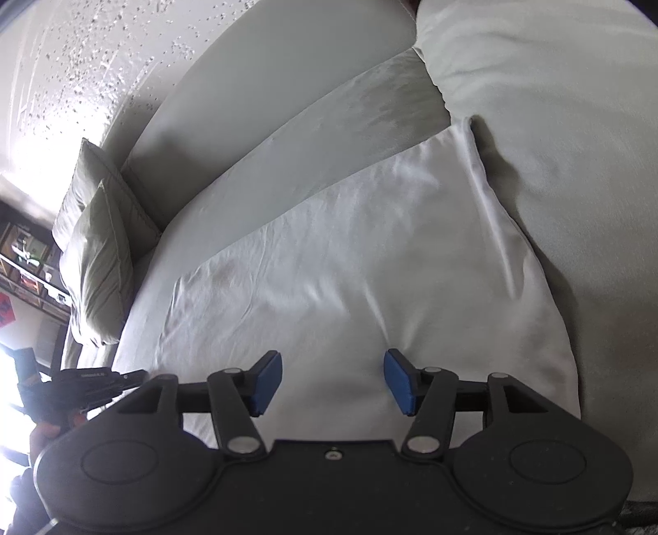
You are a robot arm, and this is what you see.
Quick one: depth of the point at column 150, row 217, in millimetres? 850
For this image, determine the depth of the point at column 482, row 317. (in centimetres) 15.0
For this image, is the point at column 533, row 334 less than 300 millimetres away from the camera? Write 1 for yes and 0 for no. 1
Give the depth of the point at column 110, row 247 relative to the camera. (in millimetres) 689
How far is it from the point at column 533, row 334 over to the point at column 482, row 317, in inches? 1.2
